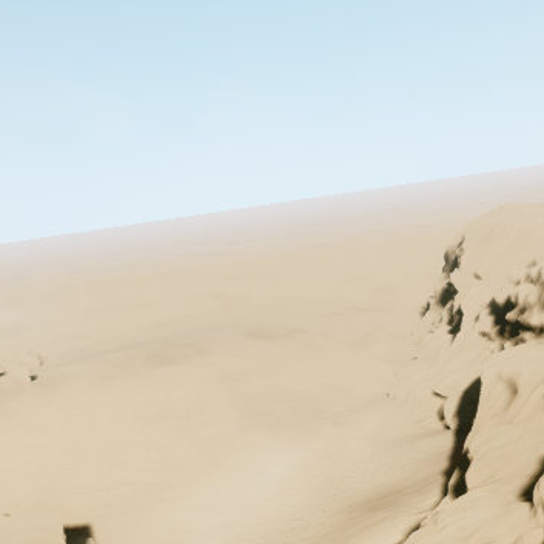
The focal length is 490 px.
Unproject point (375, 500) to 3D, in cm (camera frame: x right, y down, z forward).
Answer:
(684, 1511, 3005)

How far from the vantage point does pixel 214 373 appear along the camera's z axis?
161ft

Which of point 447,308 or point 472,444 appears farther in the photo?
point 447,308

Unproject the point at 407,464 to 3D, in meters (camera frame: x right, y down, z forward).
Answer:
(10.01, 14.25, 33.85)

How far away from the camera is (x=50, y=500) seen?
31805 mm

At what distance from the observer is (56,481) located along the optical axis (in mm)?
33367

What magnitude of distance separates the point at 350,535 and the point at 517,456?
10629 millimetres

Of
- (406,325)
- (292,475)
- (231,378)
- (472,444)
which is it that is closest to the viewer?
(472,444)

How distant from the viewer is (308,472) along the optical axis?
35172mm

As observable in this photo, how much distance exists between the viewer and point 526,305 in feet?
121

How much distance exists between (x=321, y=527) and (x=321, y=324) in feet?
151

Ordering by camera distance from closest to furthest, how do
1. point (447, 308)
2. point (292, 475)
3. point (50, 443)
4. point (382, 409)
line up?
point (292, 475)
point (50, 443)
point (382, 409)
point (447, 308)

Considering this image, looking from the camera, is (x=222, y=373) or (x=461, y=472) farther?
(x=222, y=373)

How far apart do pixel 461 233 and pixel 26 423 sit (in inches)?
2201

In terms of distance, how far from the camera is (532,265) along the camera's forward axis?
40683 mm

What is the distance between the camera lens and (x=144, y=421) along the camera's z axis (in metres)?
39.9

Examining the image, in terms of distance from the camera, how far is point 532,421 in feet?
81.8

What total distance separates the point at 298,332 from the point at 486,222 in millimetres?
27910

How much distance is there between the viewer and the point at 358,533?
86.3 ft

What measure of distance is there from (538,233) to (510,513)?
145 ft

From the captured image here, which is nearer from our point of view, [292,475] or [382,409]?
[292,475]

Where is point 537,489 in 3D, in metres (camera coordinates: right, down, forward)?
(11.04, 9.04, 18.69)

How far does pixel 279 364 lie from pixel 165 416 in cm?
1574
